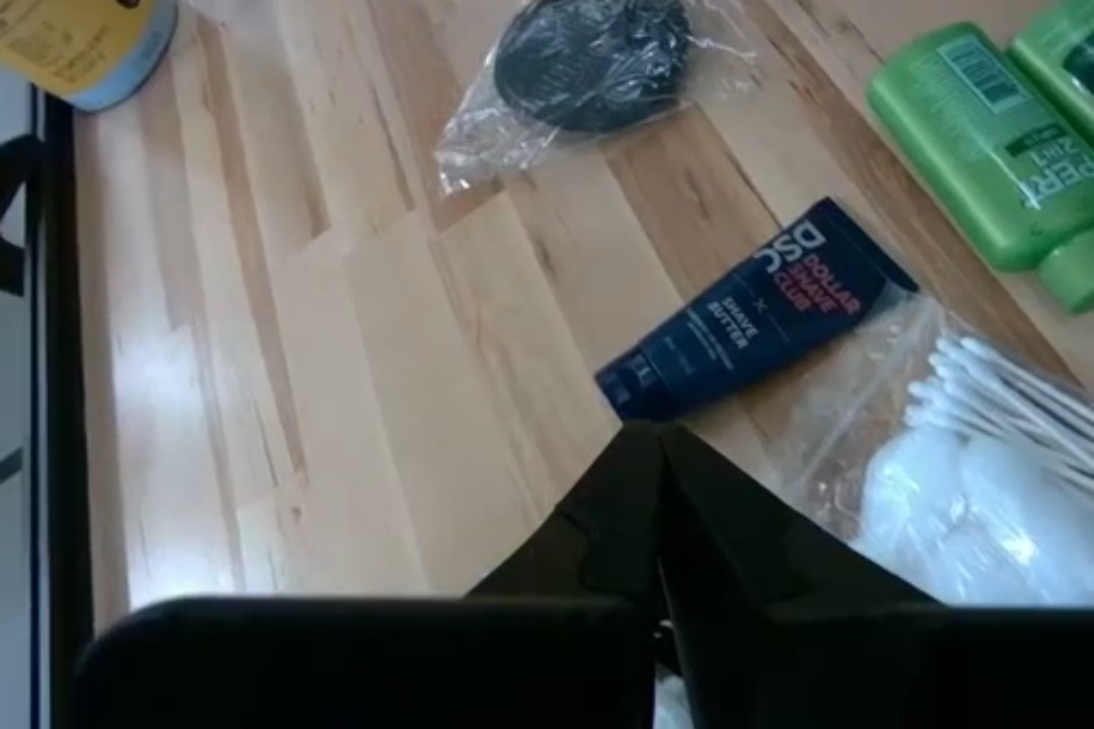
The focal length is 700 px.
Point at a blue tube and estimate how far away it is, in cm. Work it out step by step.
Location: (820, 277)
Edges: (717, 283), (780, 366)
Span in pixels = √((780 − 717)² + (366 − 283)²) = 104 px
Real span ≈ 3.4 cm
Distance = focal length × real span ÷ span in pixels = 700 × 3.4 ÷ 104 = 22.9 cm
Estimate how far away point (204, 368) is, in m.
0.36
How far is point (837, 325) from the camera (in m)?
0.22
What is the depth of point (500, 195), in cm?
30.7
